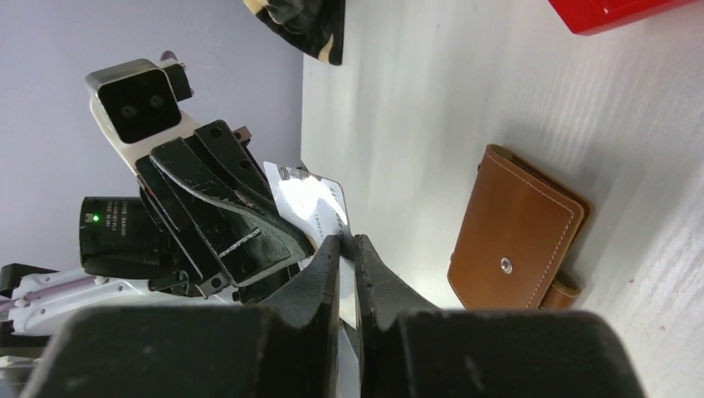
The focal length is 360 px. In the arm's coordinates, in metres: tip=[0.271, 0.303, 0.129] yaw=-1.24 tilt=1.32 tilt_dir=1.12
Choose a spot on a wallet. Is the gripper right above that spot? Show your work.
Wallet: at (526, 215)
Going straight down, the gripper lands at: (530, 223)
Error right in the picture ≈ -0.003 m
Error up in the picture ≈ 0.003 m
Picture right, in the arm's axes = (cos(yaw), sin(yaw)) = (cos(-1.24), sin(-1.24)) = (0.325, -0.946)
Picture up, in the arm's axes = (-sin(yaw), cos(yaw)) = (0.946, 0.325)
Move = error right × picture right + error up × picture up = -0.003 × (0.325, -0.946) + 0.003 × (0.946, 0.325) = (0.002, 0.004) m
Target = tip + move = (0.271, 0.303) + (0.002, 0.004) = (0.273, 0.307) m
Distance to move = √(0.002² + 0.004²) = 0.004 m
Lined up (within 0.02 m)? 0.004 < 0.02, so yes
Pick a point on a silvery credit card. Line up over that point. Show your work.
Silvery credit card: at (309, 196)
Going straight down, the gripper lands at: (530, 223)
Error right in the picture ≈ -0.010 m
Error up in the picture ≈ 0.017 m
Picture right, in the arm's axes = (cos(yaw), sin(yaw)) = (cos(-1.24), sin(-1.24)) = (0.325, -0.946)
Picture up, in the arm's axes = (-sin(yaw), cos(yaw)) = (0.946, 0.325)
Move = error right × picture right + error up × picture up = -0.010 × (0.325, -0.946) + 0.017 × (0.946, 0.325) = (0.013, 0.015) m
Target = tip + move = (0.271, 0.303) + (0.013, 0.015) = (0.284, 0.318) m
Distance to move = √(0.013² + 0.015²) = 0.01985 m
Lined up before the move (within 0.02 m)? 0.01985 < 0.02, so yes
